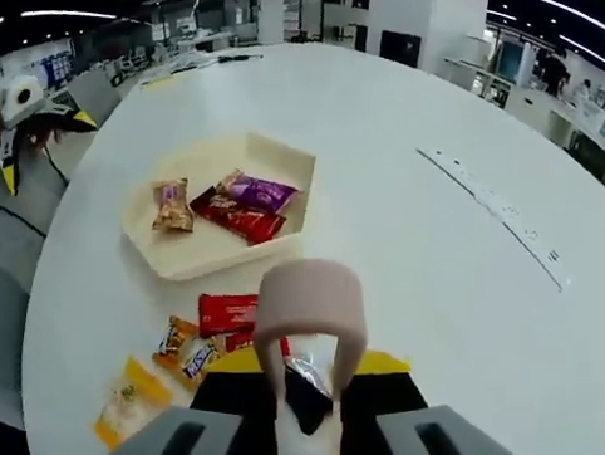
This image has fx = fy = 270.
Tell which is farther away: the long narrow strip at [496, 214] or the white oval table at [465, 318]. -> the long narrow strip
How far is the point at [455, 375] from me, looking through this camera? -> about 5.9 inches
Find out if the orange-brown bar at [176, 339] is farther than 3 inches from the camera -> yes
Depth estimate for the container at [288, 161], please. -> about 11.9 inches
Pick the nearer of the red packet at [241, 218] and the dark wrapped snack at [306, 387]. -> the dark wrapped snack
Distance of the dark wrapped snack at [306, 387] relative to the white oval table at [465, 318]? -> about 5.5 inches
